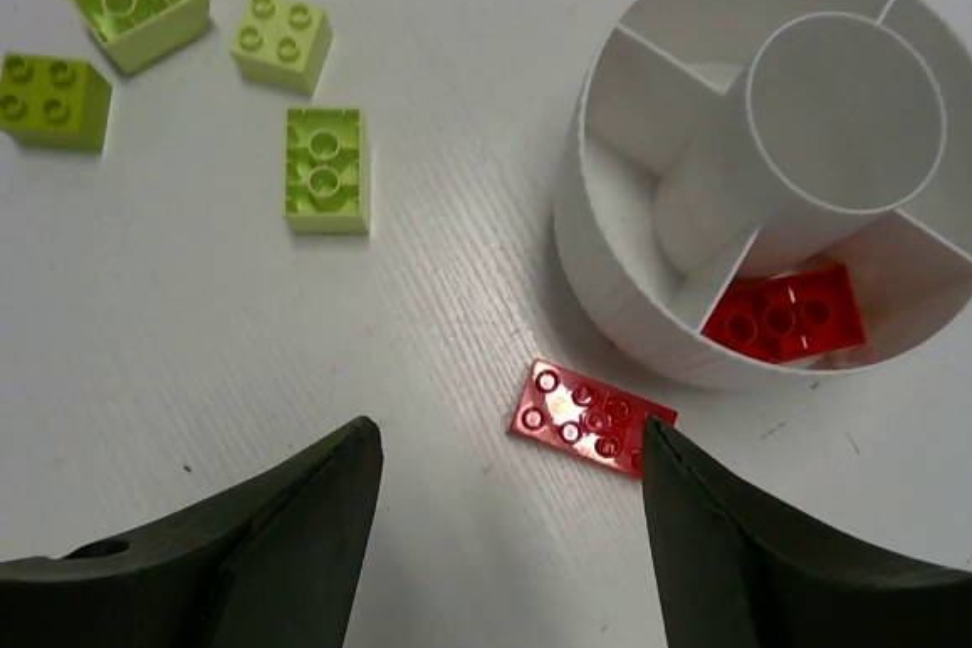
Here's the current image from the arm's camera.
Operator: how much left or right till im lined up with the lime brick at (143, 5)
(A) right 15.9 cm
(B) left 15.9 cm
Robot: (B) left 15.9 cm
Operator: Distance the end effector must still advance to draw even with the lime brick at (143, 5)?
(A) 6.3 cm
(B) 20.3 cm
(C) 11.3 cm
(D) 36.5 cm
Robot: (B) 20.3 cm
